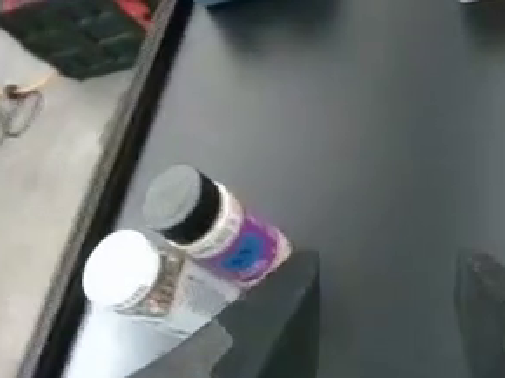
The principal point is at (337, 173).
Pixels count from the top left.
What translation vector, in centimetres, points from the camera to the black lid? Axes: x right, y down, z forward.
(-8.7, 1.2, 32.1)
